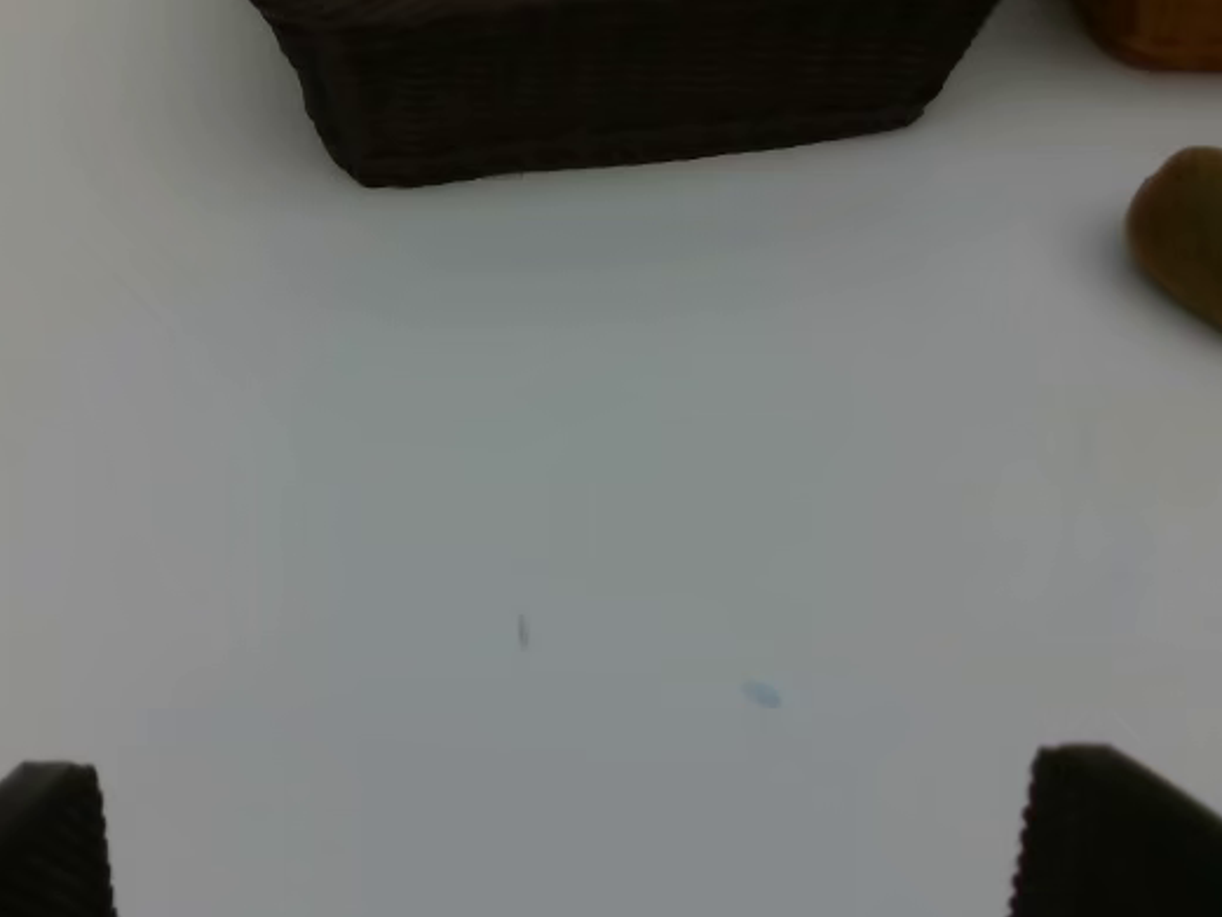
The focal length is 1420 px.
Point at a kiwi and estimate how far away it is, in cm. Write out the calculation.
Location: (1204, 238)
Edges: (1193, 148), (1193, 315)
Span in pixels = 315 - 148 = 167 px
Real span ≈ 5.9 cm
Depth = focal length · real span / span in pixels = 1420 · 5.9 / 167 = 50.2 cm
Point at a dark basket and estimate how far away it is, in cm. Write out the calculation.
Location: (629, 48)
Edges: (277, 34), (974, 34)
Span in pixels = 974 - 277 = 697 px
Real span ≈ 25.3 cm
Depth = focal length · real span / span in pixels = 1420 · 25.3 / 697 = 51.5 cm
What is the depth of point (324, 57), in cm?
47.6
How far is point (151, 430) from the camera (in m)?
0.469
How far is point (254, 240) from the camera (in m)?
0.525
